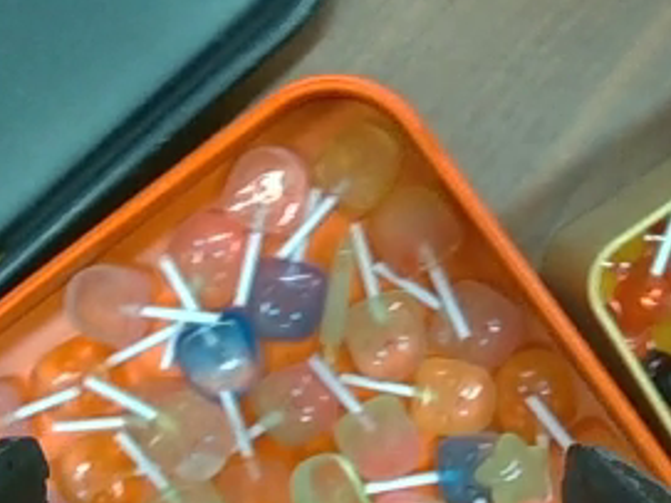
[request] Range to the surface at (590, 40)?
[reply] roughly 25.2 cm
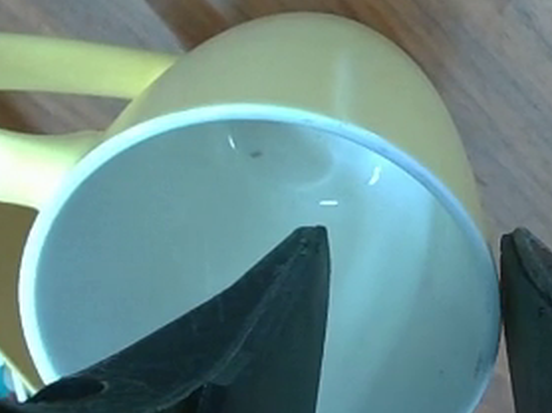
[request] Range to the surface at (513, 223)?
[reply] roughly 23.3 cm
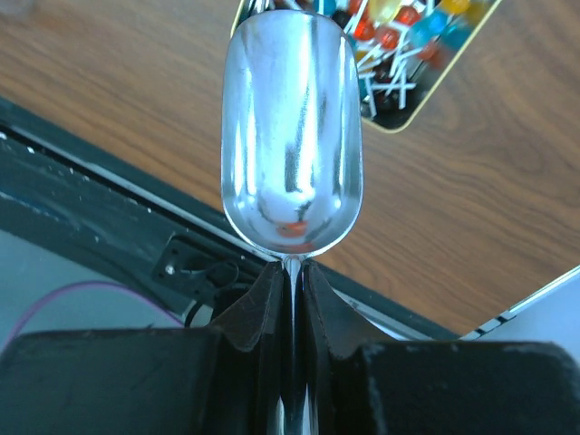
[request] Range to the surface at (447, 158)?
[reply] roughly 27.9 cm
